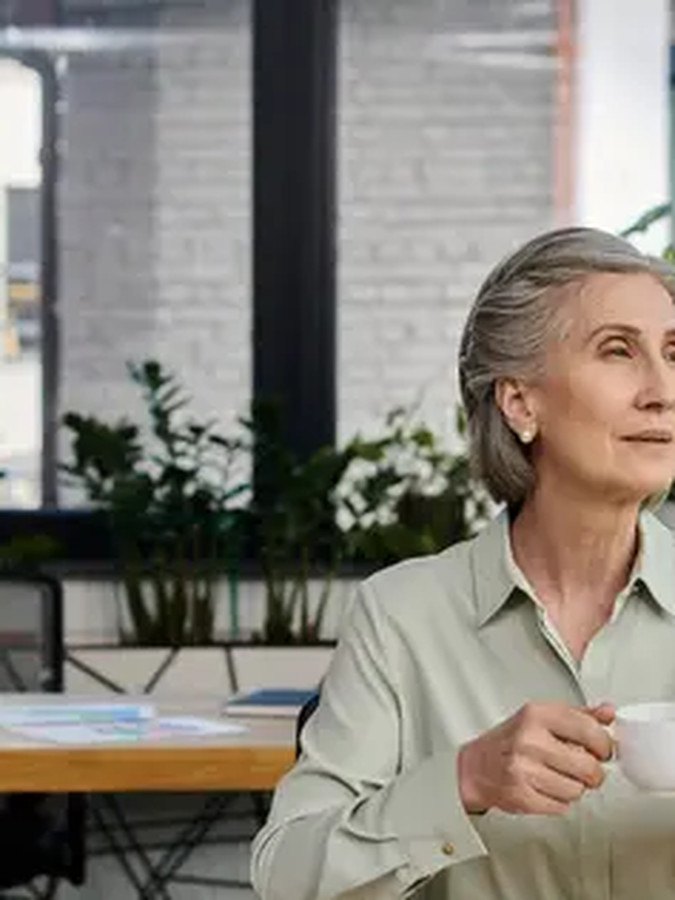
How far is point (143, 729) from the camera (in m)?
3.65
